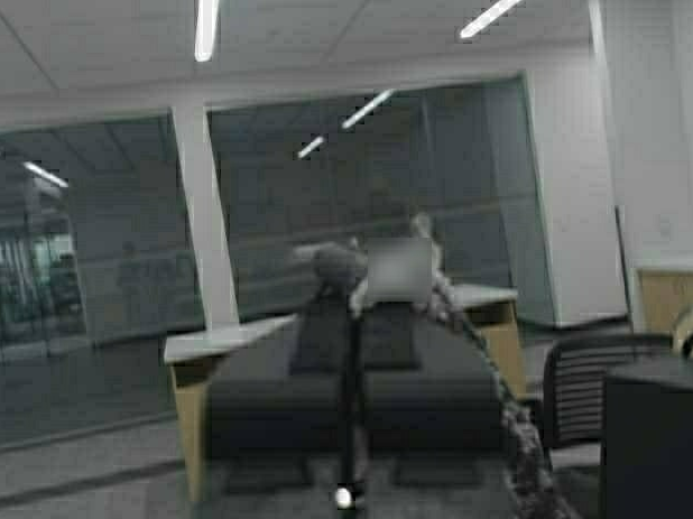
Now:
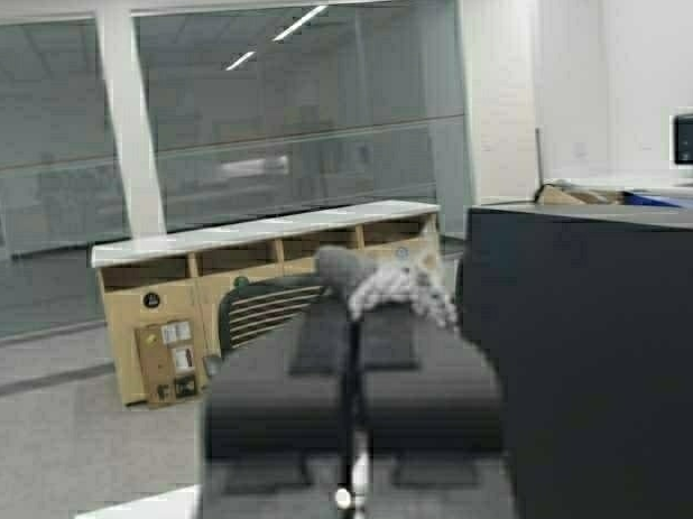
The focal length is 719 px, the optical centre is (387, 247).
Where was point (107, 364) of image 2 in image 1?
[177, 462]
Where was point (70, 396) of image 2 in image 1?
[141, 494]
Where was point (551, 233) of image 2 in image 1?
out of view
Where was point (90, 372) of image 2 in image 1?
[161, 466]
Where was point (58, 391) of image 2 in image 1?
[129, 487]
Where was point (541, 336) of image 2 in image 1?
out of view
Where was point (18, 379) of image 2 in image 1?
[90, 473]
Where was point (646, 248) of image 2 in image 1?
out of view
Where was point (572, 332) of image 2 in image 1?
out of view
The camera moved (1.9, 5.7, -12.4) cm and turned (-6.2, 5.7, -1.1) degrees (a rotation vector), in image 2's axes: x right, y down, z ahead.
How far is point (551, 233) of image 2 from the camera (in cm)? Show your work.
Same point in image 1: out of view, so can't triangulate
Estimated depth ≈ 46.1 cm
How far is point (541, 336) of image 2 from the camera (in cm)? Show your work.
Same point in image 1: out of view, so can't triangulate
Estimated depth ≈ 47.1 cm
